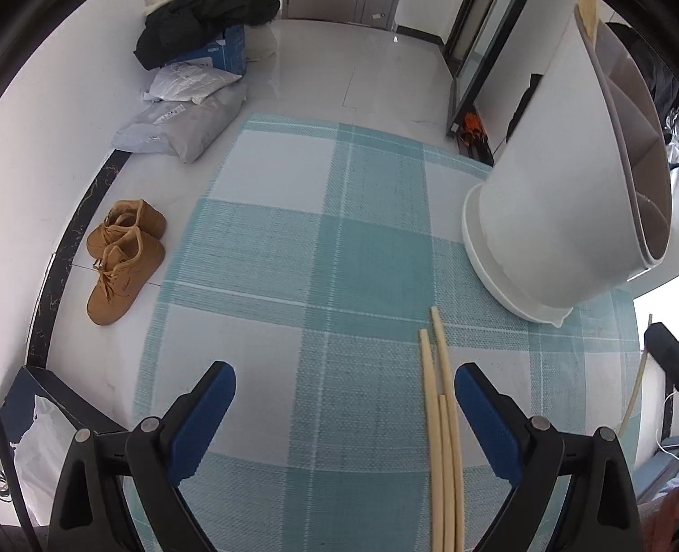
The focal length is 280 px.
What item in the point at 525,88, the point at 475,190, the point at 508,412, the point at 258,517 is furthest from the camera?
the point at 525,88

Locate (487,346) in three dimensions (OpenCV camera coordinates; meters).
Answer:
(0.090, 0.042, 0.146)

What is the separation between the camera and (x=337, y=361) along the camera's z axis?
133 mm

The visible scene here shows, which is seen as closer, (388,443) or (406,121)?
(388,443)

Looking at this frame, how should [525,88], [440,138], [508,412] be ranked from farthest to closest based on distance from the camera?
[440,138], [525,88], [508,412]

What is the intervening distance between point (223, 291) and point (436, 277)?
123 mm

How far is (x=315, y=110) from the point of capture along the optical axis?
868 mm

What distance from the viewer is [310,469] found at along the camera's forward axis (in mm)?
109

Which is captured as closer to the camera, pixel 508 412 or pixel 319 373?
pixel 508 412

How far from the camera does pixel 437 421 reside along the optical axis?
0.125 metres

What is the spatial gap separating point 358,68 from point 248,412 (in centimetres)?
145.6

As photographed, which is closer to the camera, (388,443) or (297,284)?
(388,443)

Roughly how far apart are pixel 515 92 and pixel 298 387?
102.5 cm

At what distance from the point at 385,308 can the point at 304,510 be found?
117 mm

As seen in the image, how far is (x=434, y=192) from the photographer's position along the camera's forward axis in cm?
19.0

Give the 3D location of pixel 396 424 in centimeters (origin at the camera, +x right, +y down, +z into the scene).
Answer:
(2.9, 7.5, 12.3)

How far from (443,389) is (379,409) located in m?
0.037

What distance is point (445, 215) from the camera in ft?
0.599

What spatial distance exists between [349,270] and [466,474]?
0.450 ft

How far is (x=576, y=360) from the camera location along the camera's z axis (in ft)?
0.488

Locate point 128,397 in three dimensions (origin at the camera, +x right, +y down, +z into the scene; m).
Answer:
(-0.486, 0.267, 0.448)

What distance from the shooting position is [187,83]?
2.142ft

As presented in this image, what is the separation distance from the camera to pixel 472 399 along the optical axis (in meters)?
0.088
